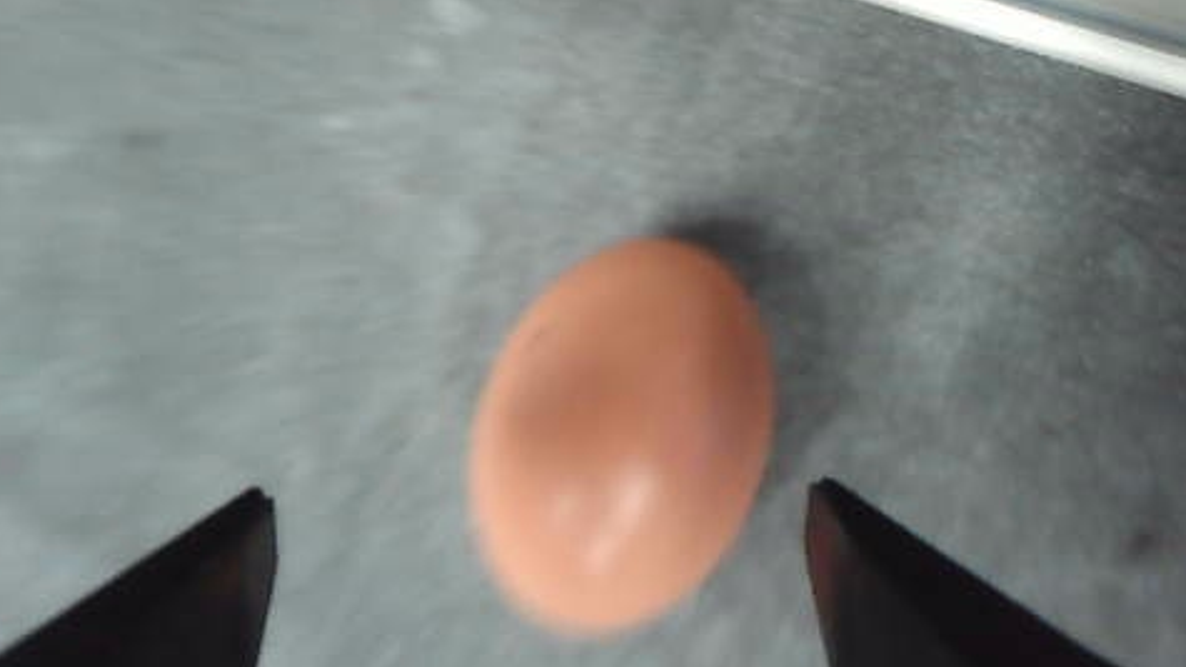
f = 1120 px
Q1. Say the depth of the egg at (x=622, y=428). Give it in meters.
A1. roughly 0.16 meters

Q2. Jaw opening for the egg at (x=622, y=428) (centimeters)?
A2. roughly 4 centimeters

